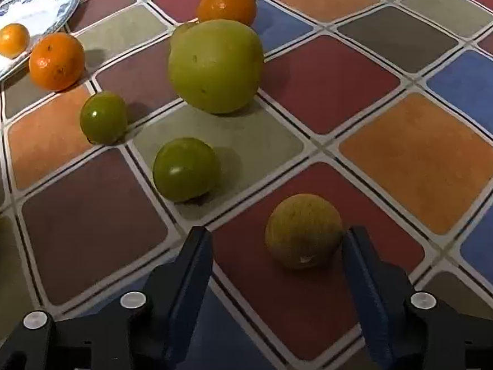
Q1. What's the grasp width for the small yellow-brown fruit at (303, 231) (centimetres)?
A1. 2.7

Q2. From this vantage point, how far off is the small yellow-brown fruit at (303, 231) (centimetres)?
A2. 11.7

